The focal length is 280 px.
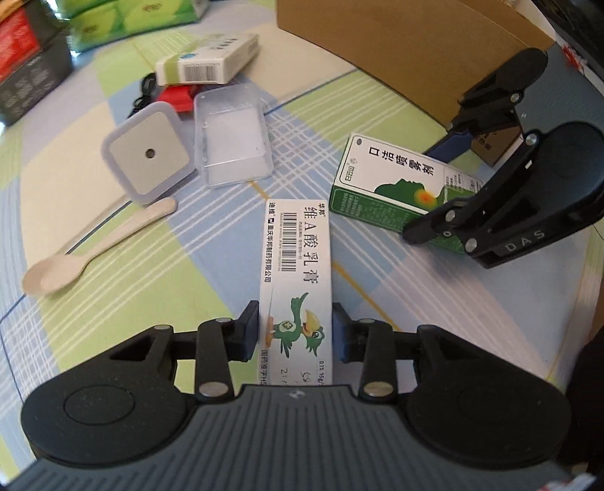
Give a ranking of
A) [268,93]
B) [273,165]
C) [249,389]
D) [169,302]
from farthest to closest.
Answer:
[268,93], [273,165], [169,302], [249,389]

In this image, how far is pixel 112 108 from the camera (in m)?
0.24

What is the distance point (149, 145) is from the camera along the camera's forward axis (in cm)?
17.5

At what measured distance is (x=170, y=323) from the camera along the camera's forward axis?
0.16 m

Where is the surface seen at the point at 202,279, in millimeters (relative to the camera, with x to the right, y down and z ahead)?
(-61, 26, 176)

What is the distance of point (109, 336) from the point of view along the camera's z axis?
0.509 ft

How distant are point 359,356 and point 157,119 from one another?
19.4 centimetres

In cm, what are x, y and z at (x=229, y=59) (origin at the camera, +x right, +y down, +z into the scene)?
(-6.0, -16.1, 20.9)

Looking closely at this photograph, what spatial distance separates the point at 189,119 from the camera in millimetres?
234

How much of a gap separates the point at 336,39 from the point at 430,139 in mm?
161

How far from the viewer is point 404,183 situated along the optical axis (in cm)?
17.2

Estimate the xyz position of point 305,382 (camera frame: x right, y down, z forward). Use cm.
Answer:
(0.4, 6.8, 12.3)

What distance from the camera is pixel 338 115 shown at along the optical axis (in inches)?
9.51

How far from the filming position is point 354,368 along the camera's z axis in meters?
0.15

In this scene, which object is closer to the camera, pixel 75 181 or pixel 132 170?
pixel 132 170

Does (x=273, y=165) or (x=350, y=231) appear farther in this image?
(x=273, y=165)

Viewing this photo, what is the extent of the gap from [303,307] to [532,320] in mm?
197

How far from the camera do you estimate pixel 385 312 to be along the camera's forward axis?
16.9 cm

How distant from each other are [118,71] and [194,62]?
0.628ft

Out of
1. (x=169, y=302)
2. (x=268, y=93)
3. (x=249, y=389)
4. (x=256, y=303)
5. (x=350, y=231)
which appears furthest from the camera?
(x=268, y=93)

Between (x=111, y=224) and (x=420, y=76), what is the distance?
30.7 centimetres

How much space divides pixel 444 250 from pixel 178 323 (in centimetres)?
19.2

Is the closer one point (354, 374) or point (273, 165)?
point (354, 374)
